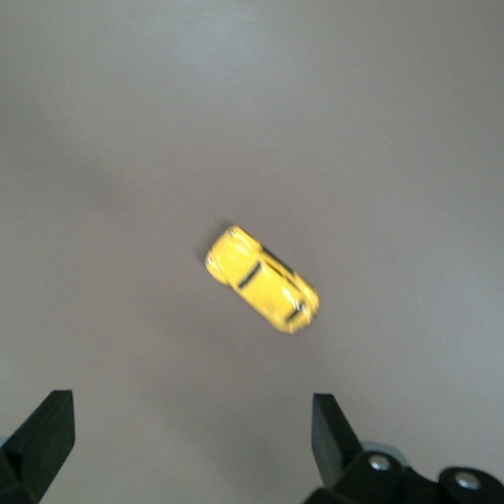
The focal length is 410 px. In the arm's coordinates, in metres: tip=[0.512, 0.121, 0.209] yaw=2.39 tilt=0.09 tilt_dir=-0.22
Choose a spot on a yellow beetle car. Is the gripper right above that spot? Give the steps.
Yellow beetle car: at (237, 261)
Spot straight below the gripper: (225, 282)
Gap right in the image ≈ 0.011 m
Gap up in the image ≈ 0.024 m
Image right, in the arm's axes = (cos(yaw), sin(yaw)) = (cos(2.39), sin(2.39)) = (-0.731, 0.683)
Image up, in the arm's axes = (-sin(yaw), cos(yaw)) = (-0.683, -0.731)
Move = gap right · image right + gap up · image up = 0.011 · (-0.731, 0.683) + 0.024 · (-0.683, -0.731) = (-0.024, -0.010) m
Target = tip + move = (0.512, 0.121) + (-0.024, -0.010) = (0.488, 0.111) m
Distance to move = √((-0.024)² + (-0.010)²) = 0.026 m
Lined up (within 0.02 m)? 0.026 ≥ 0.02, so no
